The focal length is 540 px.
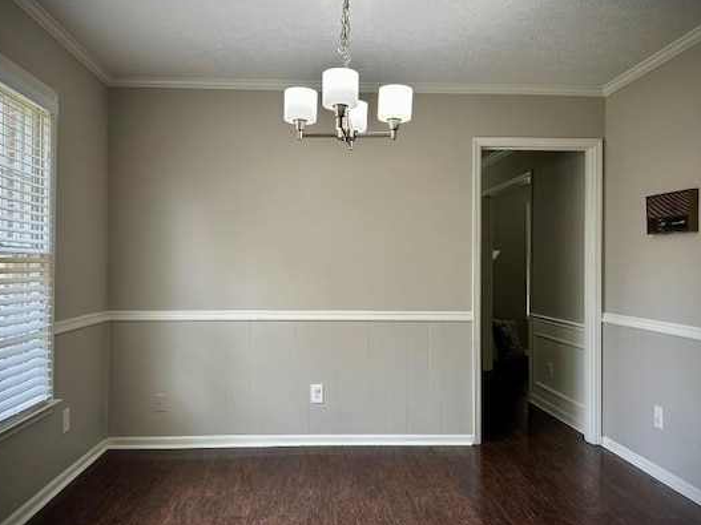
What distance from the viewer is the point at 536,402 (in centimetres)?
484

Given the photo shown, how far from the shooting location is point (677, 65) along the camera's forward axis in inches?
122

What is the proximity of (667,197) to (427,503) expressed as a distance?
2.16 meters

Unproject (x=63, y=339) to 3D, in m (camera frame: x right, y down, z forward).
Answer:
(-1.60, 0.43, 3.00)

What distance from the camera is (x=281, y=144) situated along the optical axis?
3736 millimetres

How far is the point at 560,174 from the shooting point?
172 inches

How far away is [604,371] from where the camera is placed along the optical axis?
12.4 ft

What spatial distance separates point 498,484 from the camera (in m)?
3.12

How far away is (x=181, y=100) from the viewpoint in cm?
370

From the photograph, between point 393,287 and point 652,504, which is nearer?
point 652,504

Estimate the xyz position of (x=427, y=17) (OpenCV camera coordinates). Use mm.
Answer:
(387, -1230, 2737)

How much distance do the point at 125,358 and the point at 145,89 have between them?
1.83 m

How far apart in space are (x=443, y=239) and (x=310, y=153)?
3.62 ft

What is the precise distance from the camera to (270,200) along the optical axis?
374 centimetres

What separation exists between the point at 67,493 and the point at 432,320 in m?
2.43

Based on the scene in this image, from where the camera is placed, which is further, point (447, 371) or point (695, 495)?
point (447, 371)

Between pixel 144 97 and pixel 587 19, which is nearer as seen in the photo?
pixel 587 19

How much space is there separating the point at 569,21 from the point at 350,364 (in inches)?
95.8

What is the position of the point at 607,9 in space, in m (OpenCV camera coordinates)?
(1.24, -1.23, 2.65)

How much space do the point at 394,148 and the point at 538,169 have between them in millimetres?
1694

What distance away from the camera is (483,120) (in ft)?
12.5
